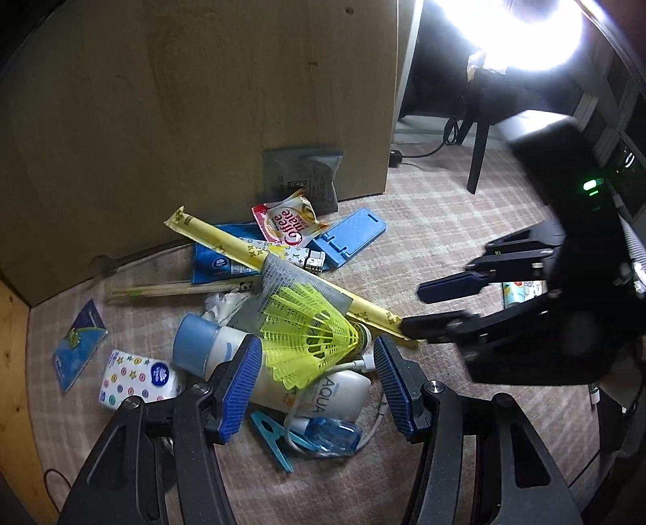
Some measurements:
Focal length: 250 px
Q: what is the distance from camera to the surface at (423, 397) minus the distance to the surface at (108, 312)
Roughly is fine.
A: -12 cm.
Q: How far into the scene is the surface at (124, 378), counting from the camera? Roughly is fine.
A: 14 cm.
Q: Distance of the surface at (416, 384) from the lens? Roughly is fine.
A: 8 cm.
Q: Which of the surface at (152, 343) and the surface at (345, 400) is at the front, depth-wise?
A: The surface at (345, 400).
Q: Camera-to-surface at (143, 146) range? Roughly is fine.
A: 15 cm.
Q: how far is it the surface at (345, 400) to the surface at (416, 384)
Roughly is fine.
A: 9 cm.
